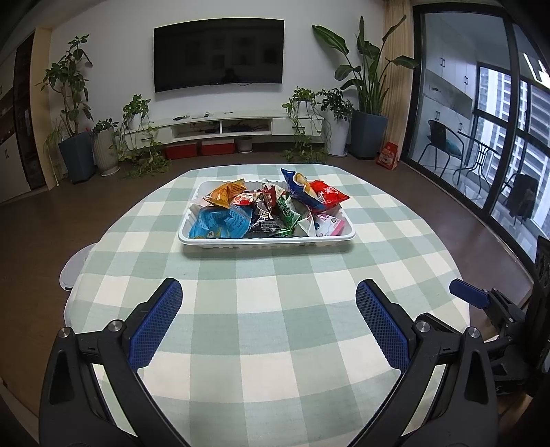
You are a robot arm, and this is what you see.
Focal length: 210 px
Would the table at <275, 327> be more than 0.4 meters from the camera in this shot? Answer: no
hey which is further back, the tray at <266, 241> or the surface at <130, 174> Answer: the surface at <130, 174>
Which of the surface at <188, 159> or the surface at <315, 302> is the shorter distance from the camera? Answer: the surface at <315, 302>
